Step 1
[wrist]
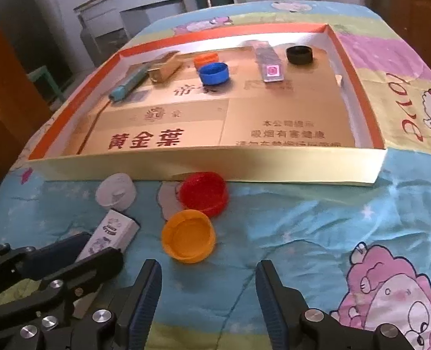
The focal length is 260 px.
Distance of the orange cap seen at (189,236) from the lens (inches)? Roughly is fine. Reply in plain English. Around 6 in.
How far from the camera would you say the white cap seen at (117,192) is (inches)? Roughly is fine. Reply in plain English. Looks like 7 in.
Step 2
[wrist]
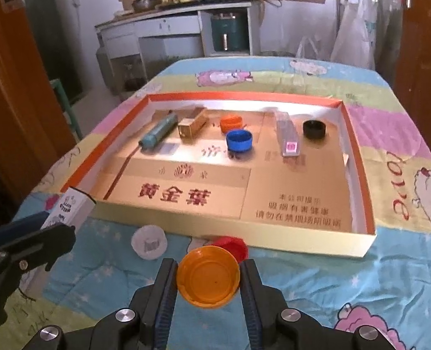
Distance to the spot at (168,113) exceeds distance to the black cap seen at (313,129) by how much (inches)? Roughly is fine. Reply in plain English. The gap is 3 in.
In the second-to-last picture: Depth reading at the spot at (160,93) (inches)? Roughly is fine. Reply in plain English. Somewhere near 10 in.
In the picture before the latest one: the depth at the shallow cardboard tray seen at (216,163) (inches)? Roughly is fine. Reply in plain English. 6 in.
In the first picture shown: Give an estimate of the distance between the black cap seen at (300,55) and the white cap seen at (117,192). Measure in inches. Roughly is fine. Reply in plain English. I'd say 9 in.
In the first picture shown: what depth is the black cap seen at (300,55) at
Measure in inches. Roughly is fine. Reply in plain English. I'd estimate 10 in.
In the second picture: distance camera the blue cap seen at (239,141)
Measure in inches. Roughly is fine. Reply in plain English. The depth is 12 in.
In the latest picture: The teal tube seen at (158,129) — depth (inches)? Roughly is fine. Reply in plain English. That's 13 in.
